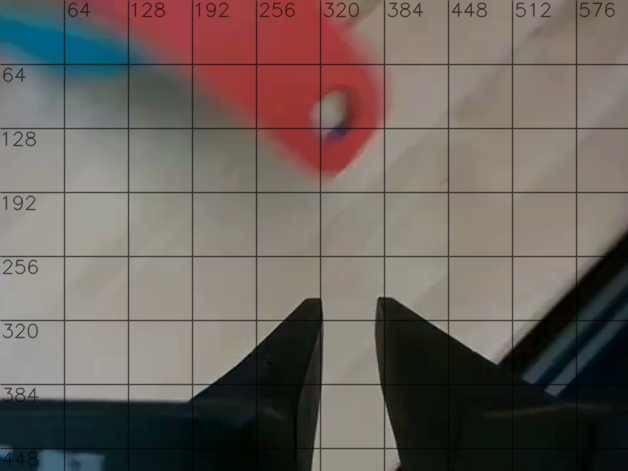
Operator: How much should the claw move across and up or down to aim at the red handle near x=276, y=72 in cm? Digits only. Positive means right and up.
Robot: (-1.8, 5.9)
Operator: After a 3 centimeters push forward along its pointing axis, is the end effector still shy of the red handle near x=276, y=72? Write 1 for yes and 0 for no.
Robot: 0
